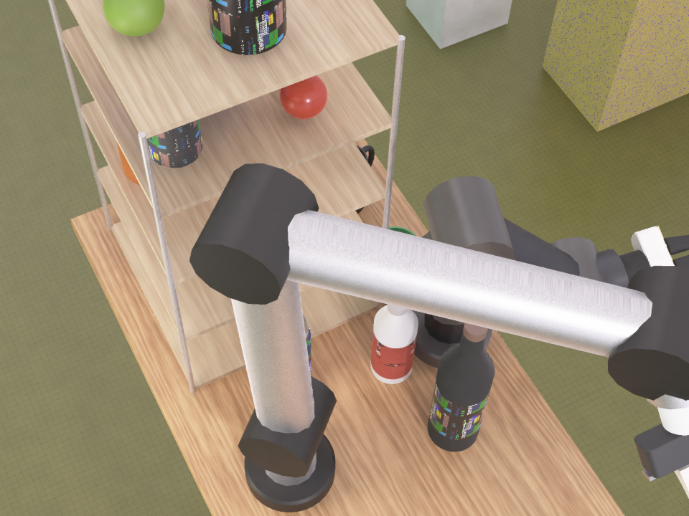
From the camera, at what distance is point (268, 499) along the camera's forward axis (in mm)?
1582

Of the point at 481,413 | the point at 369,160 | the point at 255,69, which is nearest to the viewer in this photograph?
the point at 255,69

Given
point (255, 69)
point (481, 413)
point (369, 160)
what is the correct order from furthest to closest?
point (369, 160), point (481, 413), point (255, 69)

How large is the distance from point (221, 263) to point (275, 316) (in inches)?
4.94

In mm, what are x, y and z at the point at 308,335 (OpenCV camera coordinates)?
(-51, 111, 1619)

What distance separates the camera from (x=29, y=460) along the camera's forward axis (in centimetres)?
257.6

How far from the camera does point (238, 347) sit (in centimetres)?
174.1

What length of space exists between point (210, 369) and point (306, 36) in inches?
24.28

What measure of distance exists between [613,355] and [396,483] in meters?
0.558

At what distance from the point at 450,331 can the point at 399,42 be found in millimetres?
536

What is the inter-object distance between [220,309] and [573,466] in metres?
0.560

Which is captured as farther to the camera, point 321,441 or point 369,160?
point 369,160

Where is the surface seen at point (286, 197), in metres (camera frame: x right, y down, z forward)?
(-0.058, -0.061, 1.136)

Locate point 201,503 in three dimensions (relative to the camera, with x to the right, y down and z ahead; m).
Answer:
(-0.318, 0.546, 2.527)

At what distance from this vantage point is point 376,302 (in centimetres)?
178.1

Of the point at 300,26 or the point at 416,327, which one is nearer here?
the point at 300,26

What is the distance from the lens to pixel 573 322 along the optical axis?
1152mm

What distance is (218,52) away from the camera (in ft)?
4.208

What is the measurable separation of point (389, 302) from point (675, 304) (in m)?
0.291

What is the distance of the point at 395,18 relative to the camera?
338.0cm

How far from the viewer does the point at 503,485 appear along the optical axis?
163.4 centimetres

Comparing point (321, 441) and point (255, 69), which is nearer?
point (255, 69)

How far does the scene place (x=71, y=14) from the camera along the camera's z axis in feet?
11.033
